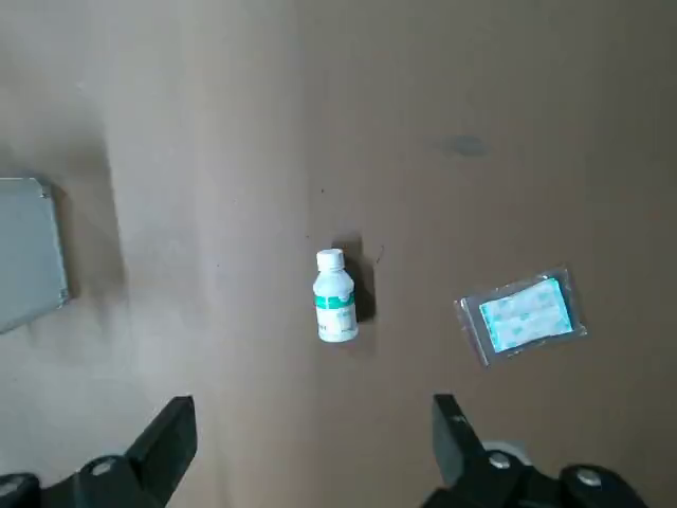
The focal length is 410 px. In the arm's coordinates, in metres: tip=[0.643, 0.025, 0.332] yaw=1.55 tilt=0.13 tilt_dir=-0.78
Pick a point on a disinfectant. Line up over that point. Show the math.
Disinfectant: pixel (335, 297)
Where the gripper would land: (359, 243)
Offset right in the image ≈ -0.023 m
Offset up in the image ≈ -0.052 m
Image right, in the arm's axes = (cos(yaw), sin(yaw)) = (cos(1.55), sin(1.55)) = (0.021, 1.000)
Image up, in the arm's axes = (-sin(yaw), cos(yaw)) = (-1.000, 0.021)
Move = offset right × image right + offset up × image up = -0.023 × (0.021, 1.000) + (-0.052) × (-1.000, 0.021) = (0.052, -0.024) m
Goal = tip + move = (0.643, 0.025) + (0.052, -0.024) = (0.695, 0.001) m
Distance to move = √(0.052² + (-0.024)²) = 0.057 m
Already lined up (within 0.02 m)? 0.057 ≥ 0.02, so no
